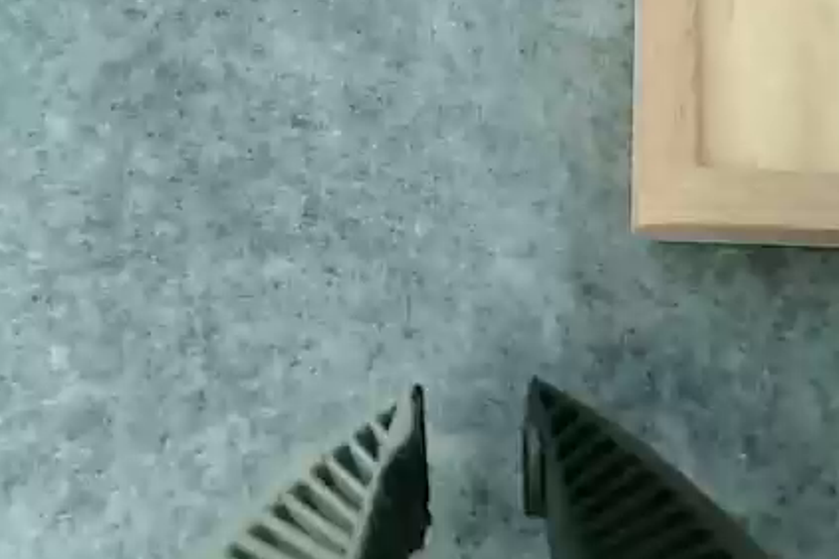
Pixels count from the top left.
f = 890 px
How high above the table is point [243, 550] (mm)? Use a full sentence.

Measured up from the table, point [243, 550] is at 51 mm.

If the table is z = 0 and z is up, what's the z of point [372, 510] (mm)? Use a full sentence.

Point [372, 510] is 46 mm above the table.

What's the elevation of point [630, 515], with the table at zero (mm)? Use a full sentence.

Point [630, 515] is 44 mm above the table.

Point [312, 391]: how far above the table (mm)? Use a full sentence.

Relative to the table, the height of point [312, 391] is 0 mm.

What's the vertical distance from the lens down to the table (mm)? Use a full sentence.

The camera is 151 mm above the table.

